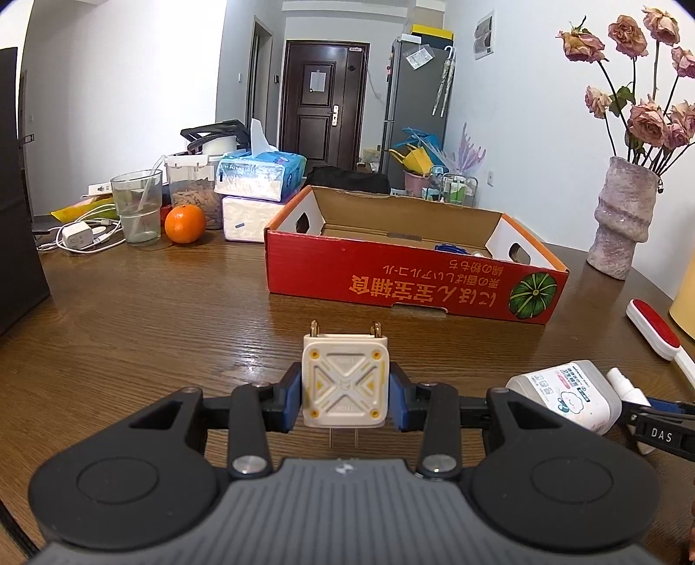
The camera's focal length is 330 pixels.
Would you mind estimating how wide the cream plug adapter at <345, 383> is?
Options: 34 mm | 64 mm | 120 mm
34 mm
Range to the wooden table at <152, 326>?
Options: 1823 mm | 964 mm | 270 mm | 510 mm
270 mm
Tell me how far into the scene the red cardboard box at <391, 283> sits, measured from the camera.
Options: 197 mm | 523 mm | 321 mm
321 mm
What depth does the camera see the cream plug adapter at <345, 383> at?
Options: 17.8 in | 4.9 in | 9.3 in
4.9 in
